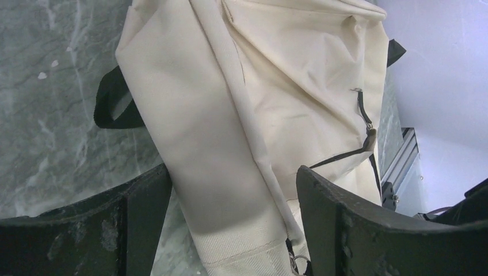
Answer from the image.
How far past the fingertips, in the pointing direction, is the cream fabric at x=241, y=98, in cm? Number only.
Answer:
2.9
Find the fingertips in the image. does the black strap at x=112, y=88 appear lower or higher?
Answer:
higher
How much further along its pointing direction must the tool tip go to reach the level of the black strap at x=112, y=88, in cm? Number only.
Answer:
5.1
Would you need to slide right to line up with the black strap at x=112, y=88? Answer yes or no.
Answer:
no
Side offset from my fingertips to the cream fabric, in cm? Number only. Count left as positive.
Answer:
-0.5
